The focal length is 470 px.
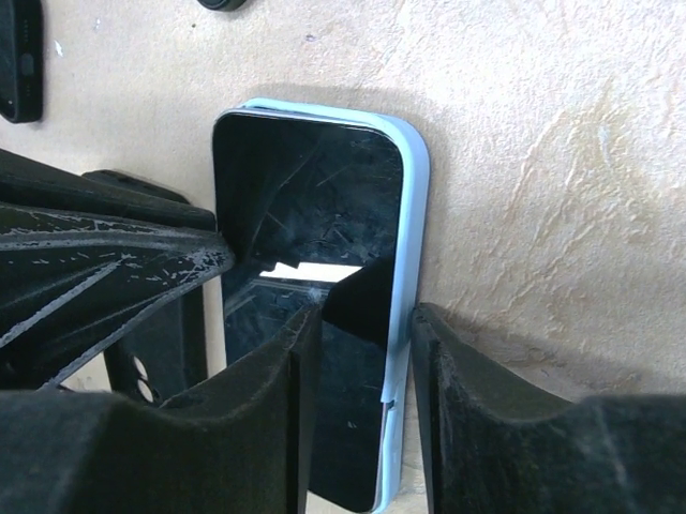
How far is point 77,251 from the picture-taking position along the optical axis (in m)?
0.131

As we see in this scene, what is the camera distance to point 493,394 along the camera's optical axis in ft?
0.248

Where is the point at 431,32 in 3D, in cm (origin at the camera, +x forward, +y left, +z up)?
(12.2, -2.3, 5.9)

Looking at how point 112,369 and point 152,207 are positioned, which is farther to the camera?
point 112,369

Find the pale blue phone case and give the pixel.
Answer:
(412,213)

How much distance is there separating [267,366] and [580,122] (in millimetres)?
90

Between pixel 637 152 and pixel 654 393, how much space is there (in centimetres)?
6.2

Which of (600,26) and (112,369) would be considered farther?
(112,369)

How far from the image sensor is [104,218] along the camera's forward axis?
13.6cm

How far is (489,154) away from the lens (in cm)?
12.2

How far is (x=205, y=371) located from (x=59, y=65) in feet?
0.538

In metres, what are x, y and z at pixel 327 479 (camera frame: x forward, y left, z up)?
(0.180, 0.006, -0.087)

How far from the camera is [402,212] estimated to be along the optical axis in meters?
0.129

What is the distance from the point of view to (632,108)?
0.100 metres

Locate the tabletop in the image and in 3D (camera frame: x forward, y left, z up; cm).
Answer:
(605, 213), at (11.0, -6.4, 1.1)

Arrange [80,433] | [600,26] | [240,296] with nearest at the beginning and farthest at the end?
1. [80,433]
2. [600,26]
3. [240,296]

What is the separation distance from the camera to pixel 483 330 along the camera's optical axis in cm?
13.9

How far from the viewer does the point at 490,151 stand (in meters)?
0.122

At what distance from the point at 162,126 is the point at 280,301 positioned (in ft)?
0.311
